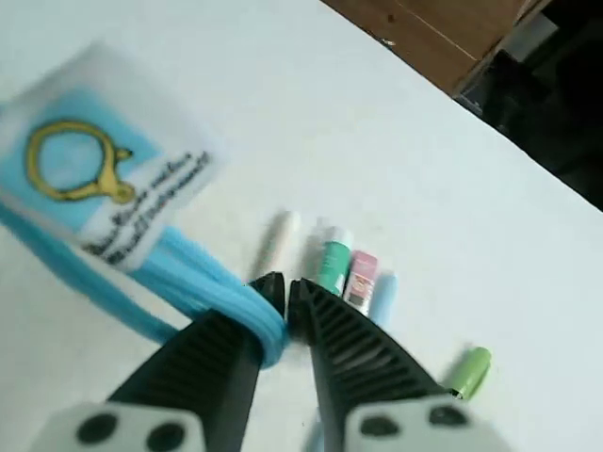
For the spot at [545, 18] versus the spot at [432, 153], the deeper object is the spot at [545, 18].
Seen from the camera, the spot at [218, 306] lies at a depth of 0.105 m.
Seen from the camera, of the spot at [537, 181] and the spot at [289, 82] the further one is the spot at [537, 181].
